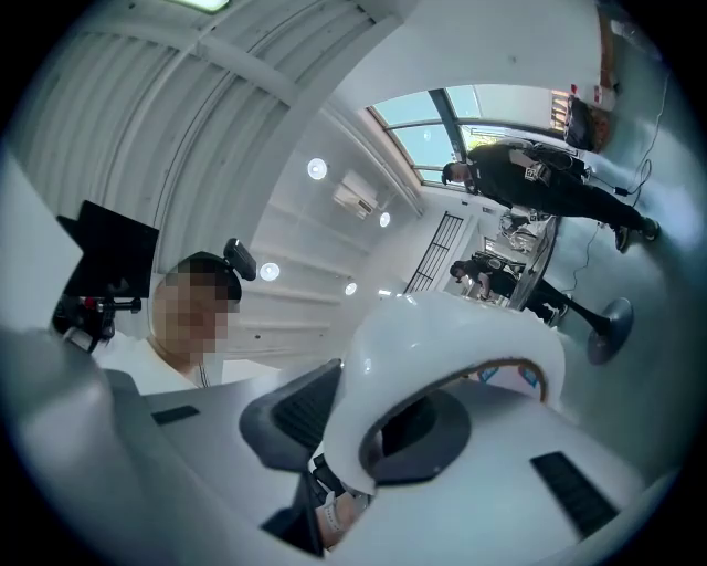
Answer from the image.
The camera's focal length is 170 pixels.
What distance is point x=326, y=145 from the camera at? 393.2 centimeters or so.
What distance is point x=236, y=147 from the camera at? 104.9 centimeters or so.
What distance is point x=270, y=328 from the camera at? 595.3 centimeters or so.
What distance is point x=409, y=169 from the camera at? 502.1 centimeters or so.
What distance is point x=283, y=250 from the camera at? 506.8 centimeters or so.
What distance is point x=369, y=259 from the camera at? 777.4 centimeters or so.
